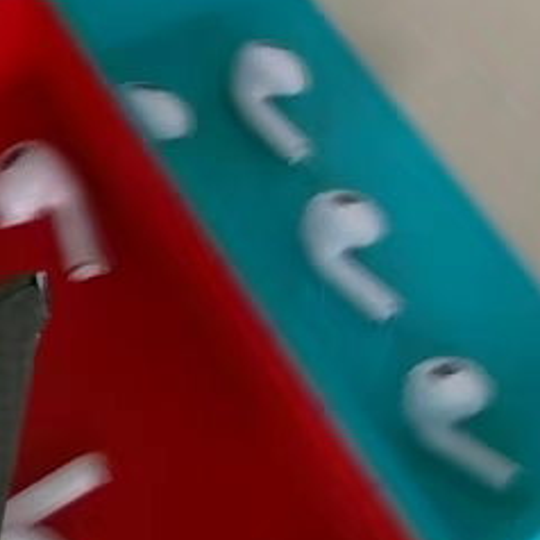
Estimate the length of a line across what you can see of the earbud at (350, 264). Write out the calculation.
Actual span ≈ 3.1 cm
Edges: (337, 191), (360, 312)
Span in pixels = sqrt((360 - 337)^2 + (312 - 191)^2) = 123 px
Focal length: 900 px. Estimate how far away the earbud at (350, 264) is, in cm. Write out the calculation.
Depth = focal length * actual span / span in pixels = 900 * 3.1 / 123 = 22.7 cm
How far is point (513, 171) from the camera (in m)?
0.267
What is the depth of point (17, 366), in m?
0.095
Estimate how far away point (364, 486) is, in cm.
18.1
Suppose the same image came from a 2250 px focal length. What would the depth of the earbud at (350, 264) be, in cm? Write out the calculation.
Depth = focal length * actual span / span in pixels = 2250 * 3.1 / 123 = 56.7 cm
